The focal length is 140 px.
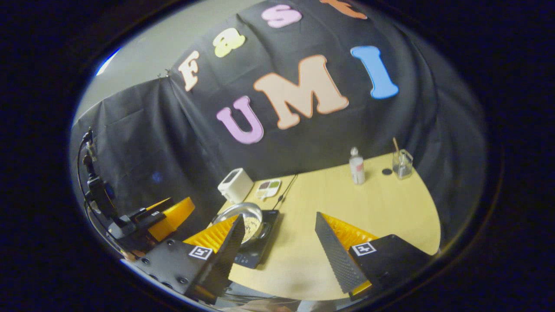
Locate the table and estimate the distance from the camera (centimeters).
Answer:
[347, 204], 28.6 centimeters

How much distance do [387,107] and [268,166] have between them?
1.922 feet

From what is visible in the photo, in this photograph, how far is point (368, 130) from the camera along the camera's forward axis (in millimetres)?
439

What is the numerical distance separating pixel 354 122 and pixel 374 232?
41.6cm

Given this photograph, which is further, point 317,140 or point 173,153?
point 173,153

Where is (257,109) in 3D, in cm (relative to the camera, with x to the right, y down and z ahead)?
(-8.1, -22.7, 51.9)

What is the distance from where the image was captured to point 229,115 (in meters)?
0.552

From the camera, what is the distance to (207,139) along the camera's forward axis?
0.644 meters

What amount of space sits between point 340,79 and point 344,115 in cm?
15.4

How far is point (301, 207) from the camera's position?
1.130ft

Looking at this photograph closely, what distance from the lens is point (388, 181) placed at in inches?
10.71

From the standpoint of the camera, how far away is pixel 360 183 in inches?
12.53

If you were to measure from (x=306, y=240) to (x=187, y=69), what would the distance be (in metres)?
0.880

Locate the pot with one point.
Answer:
(253, 227)

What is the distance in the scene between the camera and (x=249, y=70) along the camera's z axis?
1.435ft

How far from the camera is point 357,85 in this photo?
1.204ft

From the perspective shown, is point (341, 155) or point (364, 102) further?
point (341, 155)

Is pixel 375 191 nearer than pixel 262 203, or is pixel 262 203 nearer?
pixel 375 191

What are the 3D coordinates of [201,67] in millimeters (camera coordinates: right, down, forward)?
(-352, -481, 434)
